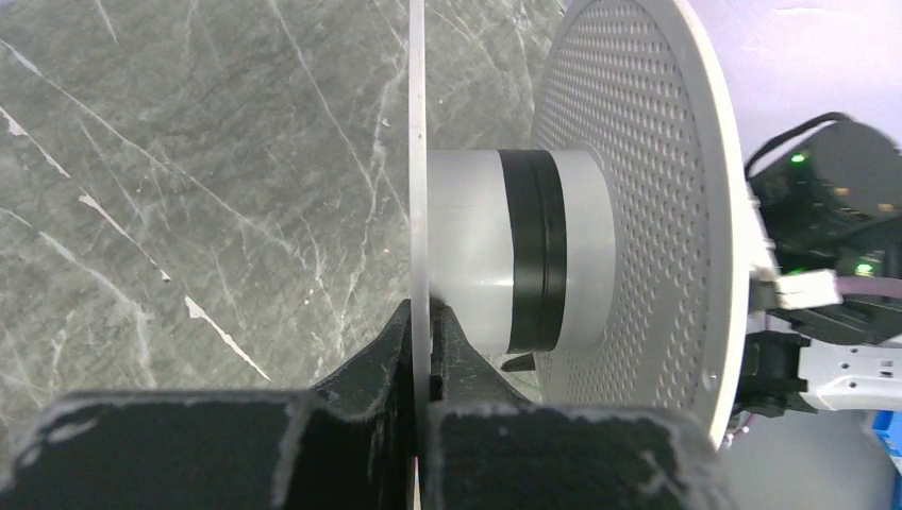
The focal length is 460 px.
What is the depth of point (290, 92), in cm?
45.8
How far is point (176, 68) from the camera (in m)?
0.42
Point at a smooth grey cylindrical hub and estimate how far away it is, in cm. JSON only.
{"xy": [521, 217], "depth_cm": 14.4}
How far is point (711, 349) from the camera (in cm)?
10.0
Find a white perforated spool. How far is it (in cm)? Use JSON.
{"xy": [634, 100], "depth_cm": 13.5}
